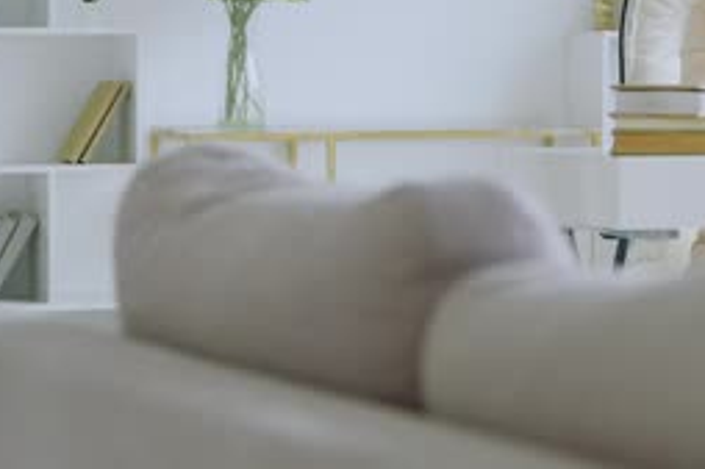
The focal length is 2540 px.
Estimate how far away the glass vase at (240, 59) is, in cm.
563.3
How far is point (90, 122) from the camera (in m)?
5.652
